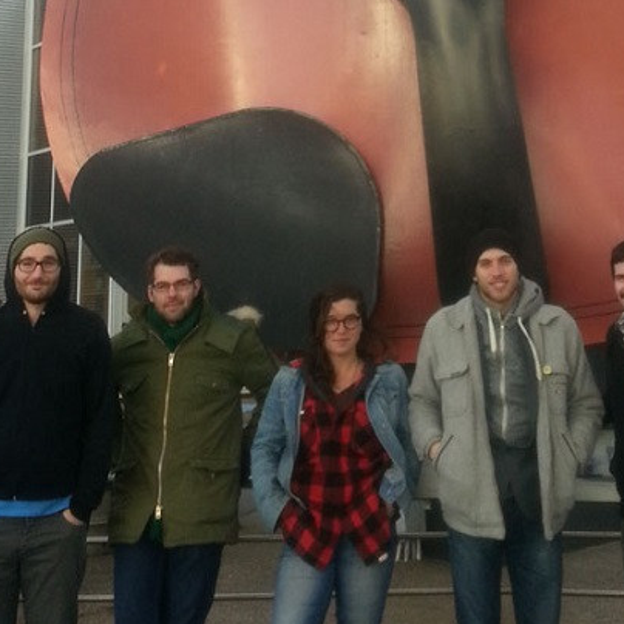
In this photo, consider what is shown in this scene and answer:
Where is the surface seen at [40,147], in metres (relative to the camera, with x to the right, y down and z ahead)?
(-3.32, -2.01, 11.31)

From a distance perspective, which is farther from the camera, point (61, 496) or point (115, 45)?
point (115, 45)

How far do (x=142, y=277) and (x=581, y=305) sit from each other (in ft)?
3.14

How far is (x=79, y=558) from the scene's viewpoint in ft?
6.05

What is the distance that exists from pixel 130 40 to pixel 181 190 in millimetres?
480

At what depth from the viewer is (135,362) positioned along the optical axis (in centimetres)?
193

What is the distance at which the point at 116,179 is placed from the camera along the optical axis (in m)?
2.09

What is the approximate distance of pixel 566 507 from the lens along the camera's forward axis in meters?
1.79

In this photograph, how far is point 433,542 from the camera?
3.64m

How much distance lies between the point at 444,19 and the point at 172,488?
106 centimetres

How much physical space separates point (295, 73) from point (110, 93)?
48 centimetres

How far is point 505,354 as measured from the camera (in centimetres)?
183

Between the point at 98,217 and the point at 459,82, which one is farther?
the point at 98,217

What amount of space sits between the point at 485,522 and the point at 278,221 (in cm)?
72

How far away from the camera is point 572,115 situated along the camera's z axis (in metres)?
1.92

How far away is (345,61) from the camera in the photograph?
2.05m

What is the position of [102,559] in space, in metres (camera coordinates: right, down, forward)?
(-0.86, 1.01, 3.90)

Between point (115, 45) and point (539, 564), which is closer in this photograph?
point (539, 564)

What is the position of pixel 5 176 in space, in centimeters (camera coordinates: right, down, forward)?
(-377, -166, 1139)

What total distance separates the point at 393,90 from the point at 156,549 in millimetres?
1065

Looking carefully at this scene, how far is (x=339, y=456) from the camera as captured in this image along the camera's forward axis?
71.7 inches
